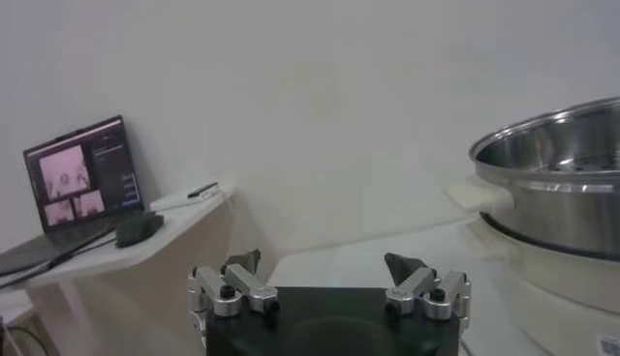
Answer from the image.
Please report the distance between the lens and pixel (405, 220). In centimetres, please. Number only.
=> 72.5
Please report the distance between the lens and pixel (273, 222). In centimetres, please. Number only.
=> 79.9
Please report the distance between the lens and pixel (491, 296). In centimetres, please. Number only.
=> 45.5
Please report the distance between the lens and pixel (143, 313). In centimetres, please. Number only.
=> 97.3
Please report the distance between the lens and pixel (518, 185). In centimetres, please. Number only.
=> 29.8
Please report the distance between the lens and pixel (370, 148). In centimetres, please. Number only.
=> 70.6
